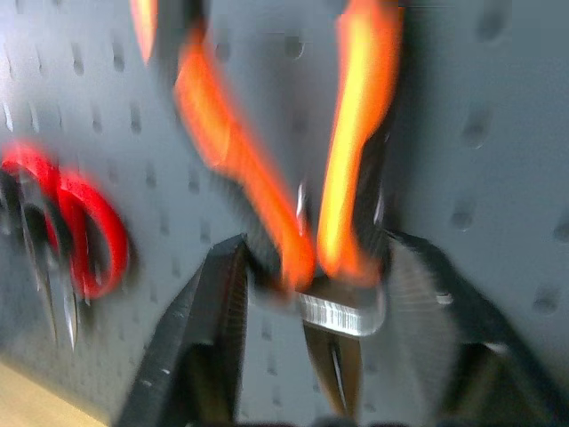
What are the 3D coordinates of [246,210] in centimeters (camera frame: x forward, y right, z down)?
(8.6, -0.8, -0.1)

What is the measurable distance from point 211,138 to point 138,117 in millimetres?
70

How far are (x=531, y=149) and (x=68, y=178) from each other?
0.189 metres

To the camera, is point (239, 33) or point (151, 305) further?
point (151, 305)

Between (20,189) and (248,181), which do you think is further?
(20,189)

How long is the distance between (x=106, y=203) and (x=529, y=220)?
6.59 inches

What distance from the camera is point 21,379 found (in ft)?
1.131

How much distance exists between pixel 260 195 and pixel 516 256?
0.248 ft

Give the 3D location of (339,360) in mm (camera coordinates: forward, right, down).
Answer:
(107, 18, 45)

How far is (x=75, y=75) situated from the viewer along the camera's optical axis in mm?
145

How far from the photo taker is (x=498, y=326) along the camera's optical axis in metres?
0.064

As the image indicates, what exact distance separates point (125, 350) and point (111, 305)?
0.135ft

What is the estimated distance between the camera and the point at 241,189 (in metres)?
0.084

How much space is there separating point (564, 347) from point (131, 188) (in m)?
0.171

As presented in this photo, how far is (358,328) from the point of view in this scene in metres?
0.093

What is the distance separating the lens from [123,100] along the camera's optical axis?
0.138m

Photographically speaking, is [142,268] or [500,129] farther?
[142,268]

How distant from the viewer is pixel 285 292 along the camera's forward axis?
0.298 feet

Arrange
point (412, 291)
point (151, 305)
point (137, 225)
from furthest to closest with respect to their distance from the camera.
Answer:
point (151, 305), point (137, 225), point (412, 291)

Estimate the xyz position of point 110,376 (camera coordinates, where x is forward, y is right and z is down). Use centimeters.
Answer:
(26.9, -13.2, 12.6)

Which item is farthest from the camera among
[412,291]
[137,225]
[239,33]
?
[137,225]

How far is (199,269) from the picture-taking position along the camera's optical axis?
0.078 metres

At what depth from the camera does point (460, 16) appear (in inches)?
3.15
